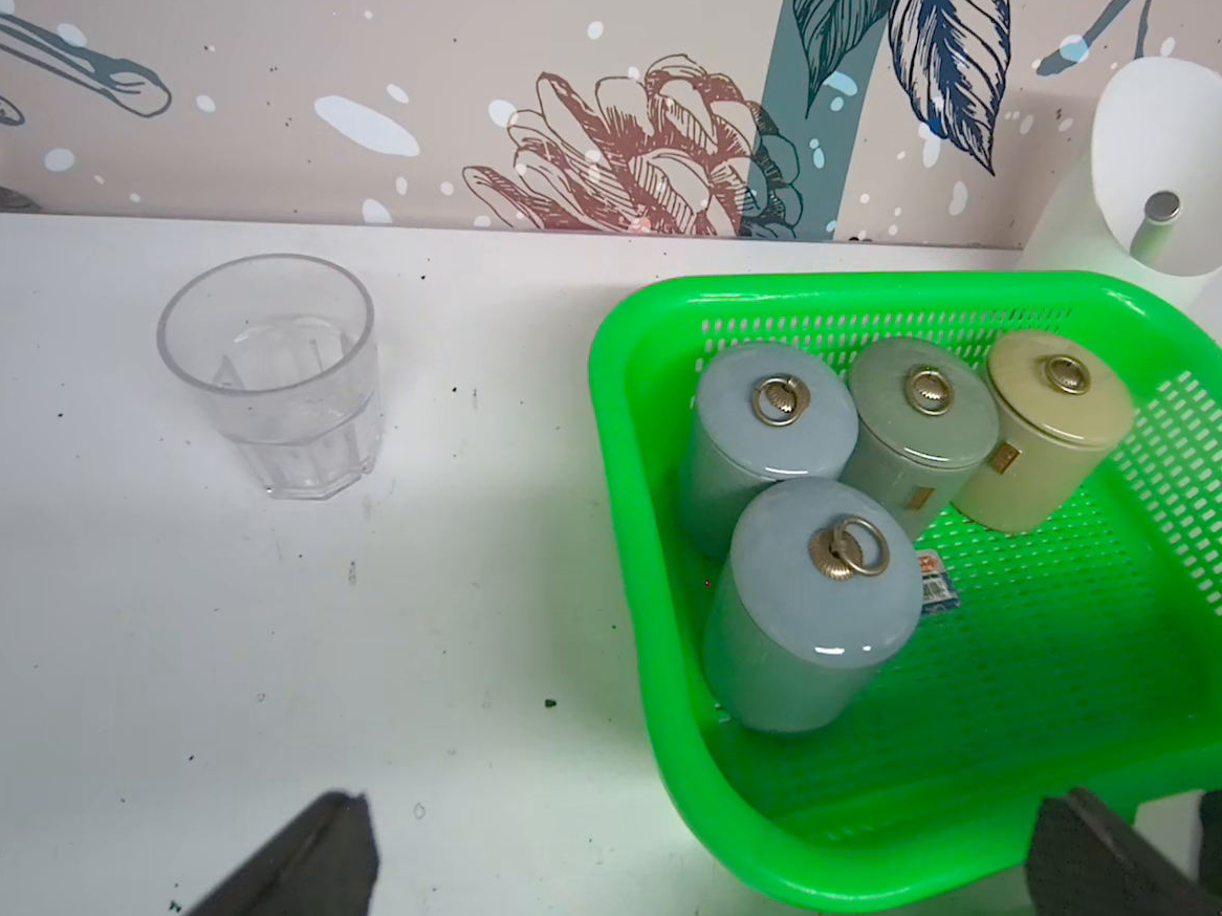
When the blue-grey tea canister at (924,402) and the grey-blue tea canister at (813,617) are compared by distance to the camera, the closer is the grey-blue tea canister.
